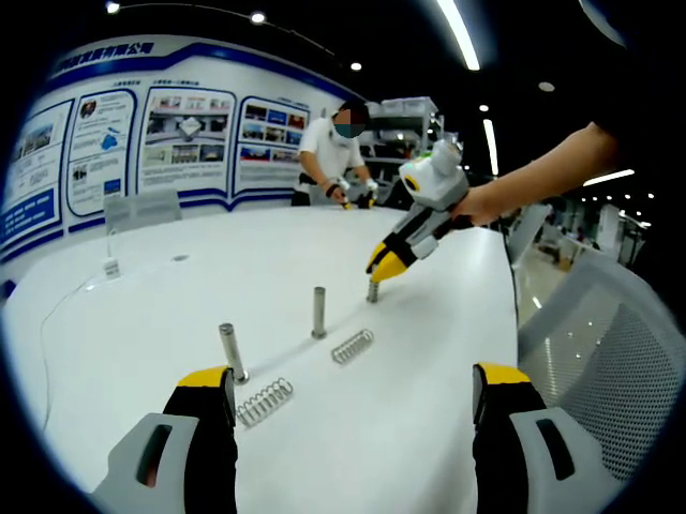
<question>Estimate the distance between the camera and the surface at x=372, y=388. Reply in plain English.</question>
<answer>In camera coordinates, the surface at x=372, y=388 has a depth of 17.7 centimetres.</answer>
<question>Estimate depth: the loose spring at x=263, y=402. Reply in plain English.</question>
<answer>In this image, the depth of the loose spring at x=263, y=402 is roughly 14.5 centimetres.</answer>
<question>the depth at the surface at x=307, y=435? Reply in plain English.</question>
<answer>The surface at x=307, y=435 sits 12.6 centimetres from the camera.</answer>
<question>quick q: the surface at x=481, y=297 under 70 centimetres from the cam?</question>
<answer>Yes</answer>
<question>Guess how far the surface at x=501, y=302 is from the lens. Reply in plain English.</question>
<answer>The camera is separated from the surface at x=501, y=302 by 34.9 centimetres.</answer>
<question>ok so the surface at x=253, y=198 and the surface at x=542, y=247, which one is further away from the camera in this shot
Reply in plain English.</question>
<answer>In terms of distance to the camera, between the surface at x=253, y=198 and the surface at x=542, y=247 the larger belongs to the surface at x=542, y=247.</answer>
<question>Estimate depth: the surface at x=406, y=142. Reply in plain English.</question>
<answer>The distance between the lens and the surface at x=406, y=142 is 320.8 centimetres.</answer>
